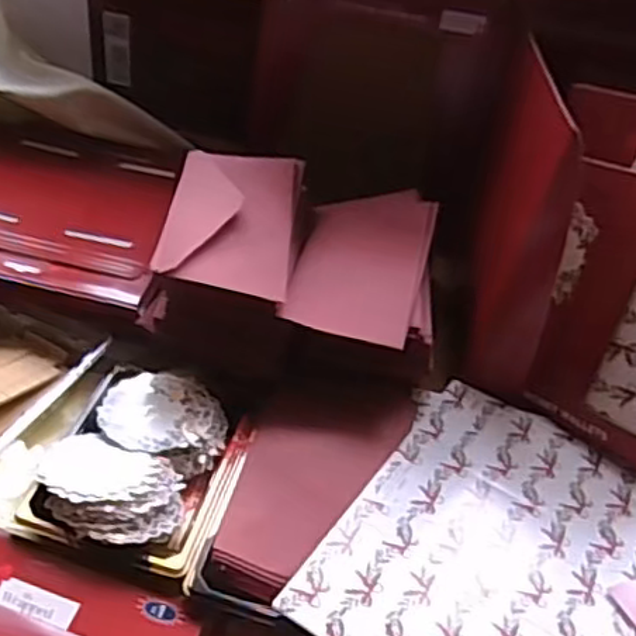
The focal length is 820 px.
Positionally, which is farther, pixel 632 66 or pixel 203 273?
pixel 632 66

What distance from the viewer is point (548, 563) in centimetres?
51.0

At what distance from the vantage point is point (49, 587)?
46.4 centimetres

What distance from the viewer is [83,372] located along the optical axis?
1.924 ft

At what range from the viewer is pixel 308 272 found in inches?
25.00

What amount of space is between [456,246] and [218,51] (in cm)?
30.6

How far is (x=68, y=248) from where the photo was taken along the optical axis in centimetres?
66.2

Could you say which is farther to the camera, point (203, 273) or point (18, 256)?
point (18, 256)

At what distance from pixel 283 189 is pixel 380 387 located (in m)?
0.176

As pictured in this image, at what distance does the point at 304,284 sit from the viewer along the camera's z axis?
0.621m

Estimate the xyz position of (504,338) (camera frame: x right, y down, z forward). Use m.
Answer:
(0.135, 0.015, 0.608)

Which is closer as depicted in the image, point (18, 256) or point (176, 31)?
point (18, 256)

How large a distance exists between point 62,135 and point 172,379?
32.9 centimetres

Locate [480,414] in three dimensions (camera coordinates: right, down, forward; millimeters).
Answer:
(120, 72, 617)

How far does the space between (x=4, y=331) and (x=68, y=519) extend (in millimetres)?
207

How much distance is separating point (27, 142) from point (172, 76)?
16.2 cm

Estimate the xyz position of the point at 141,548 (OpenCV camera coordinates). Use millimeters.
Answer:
(-108, 140, 486)

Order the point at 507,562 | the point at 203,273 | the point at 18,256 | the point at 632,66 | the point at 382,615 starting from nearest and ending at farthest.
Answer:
1. the point at 382,615
2. the point at 507,562
3. the point at 203,273
4. the point at 18,256
5. the point at 632,66

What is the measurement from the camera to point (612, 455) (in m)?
0.599

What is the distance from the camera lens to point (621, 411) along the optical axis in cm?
58.8

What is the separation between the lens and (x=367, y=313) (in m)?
0.598

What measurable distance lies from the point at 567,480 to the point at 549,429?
5.1 centimetres

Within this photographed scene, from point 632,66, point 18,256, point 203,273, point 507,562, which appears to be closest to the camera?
point 507,562
